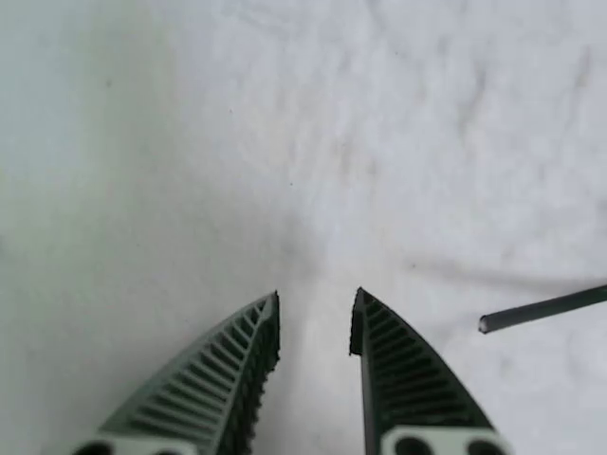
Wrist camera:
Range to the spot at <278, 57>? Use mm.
Approx. 145 mm
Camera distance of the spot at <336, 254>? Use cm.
Approx. 14.5 cm
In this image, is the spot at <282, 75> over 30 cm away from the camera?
No
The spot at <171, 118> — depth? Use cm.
Approx. 15.2 cm
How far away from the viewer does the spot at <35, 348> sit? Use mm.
Approx. 167 mm
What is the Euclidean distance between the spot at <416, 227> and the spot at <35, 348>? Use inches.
Approx. 5.9 in
